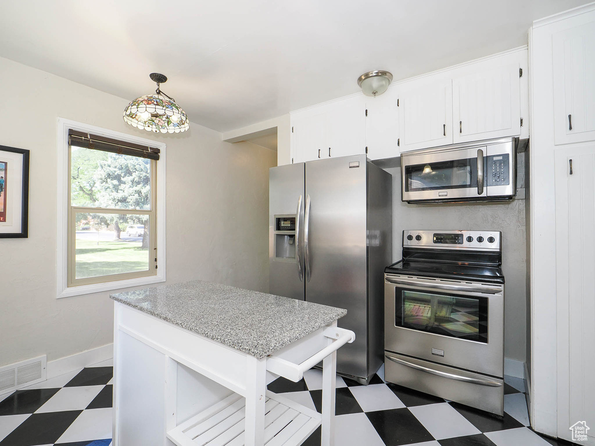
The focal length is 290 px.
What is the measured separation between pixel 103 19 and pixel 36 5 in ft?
1.01

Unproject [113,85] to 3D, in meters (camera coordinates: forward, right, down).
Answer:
(2.42, -1.55, -1.16)

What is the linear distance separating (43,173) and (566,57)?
3.56 m

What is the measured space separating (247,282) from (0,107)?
112 inches

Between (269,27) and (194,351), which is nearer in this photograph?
(194,351)

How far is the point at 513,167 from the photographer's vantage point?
6.13 ft

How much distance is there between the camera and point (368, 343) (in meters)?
2.14

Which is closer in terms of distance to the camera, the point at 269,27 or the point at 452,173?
the point at 269,27

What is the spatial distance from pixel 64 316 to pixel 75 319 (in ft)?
0.28

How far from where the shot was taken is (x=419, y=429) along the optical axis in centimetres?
169

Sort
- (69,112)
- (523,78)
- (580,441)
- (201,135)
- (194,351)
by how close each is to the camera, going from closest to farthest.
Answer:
(194,351)
(580,441)
(523,78)
(69,112)
(201,135)

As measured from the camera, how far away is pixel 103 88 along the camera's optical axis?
2.49 m

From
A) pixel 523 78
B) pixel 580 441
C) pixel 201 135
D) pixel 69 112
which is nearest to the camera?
pixel 580 441

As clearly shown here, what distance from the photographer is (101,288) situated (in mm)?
2525

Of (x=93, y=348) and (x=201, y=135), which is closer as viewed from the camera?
(x=93, y=348)

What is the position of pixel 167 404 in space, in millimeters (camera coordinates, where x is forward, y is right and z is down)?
(1102, -500, 696)

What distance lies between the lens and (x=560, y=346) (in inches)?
62.1

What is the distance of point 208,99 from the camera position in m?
2.66

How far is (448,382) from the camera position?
6.28ft

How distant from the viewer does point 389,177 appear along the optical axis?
262cm

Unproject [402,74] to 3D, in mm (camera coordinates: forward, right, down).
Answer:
(2262, 830, -1169)

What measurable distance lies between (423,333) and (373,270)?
541mm

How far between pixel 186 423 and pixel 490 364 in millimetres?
1749
